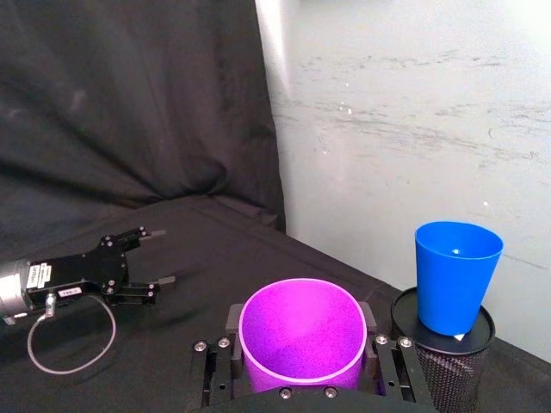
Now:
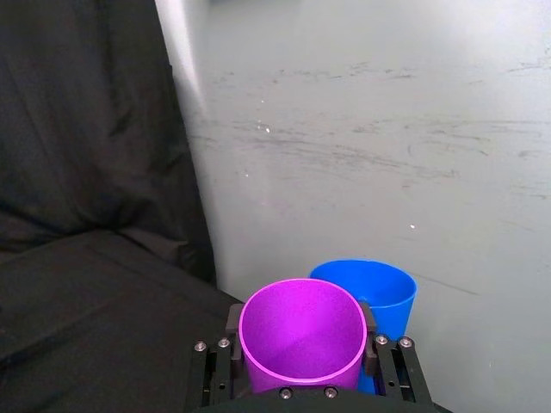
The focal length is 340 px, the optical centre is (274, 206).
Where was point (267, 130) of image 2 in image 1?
[349, 111]
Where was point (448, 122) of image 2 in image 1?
[532, 107]
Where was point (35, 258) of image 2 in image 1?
[150, 213]
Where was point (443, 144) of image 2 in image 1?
[525, 128]
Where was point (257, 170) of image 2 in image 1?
[336, 148]
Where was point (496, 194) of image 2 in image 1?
out of view
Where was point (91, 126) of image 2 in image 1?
[199, 104]
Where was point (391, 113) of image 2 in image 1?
[475, 98]
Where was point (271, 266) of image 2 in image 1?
[340, 236]
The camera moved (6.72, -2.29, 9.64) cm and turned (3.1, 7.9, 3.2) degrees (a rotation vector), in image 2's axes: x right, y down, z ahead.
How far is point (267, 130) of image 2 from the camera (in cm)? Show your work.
Same point in image 1: (349, 111)
Lens distortion: small
Corrected for the turn = (349, 111) rotated by (-3.1, -7.9, -3.2) degrees = (296, 130)
Shift in x = 296 - 267 = 29 px
Pixels from centre = 296 - 274 = 22 px
Depth = (focal length * move right - pixels from centre * move ahead) / shift = (340 * 6.72 - 22 * 9.64) / 29 = (2284.8 - 212.08) / 29 = 2072.72 / 29 = 71.5 cm
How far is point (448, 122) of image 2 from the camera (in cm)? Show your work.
Same point in image 1: (532, 107)
Lens distortion: small
Corrected for the turn = (532, 107) rotated by (-3.1, -7.9, -3.2) degrees = (457, 123)
Shift in x = 457 - 448 = 9 px, too small to triangulate
Estimated depth ≈ 46.7 cm
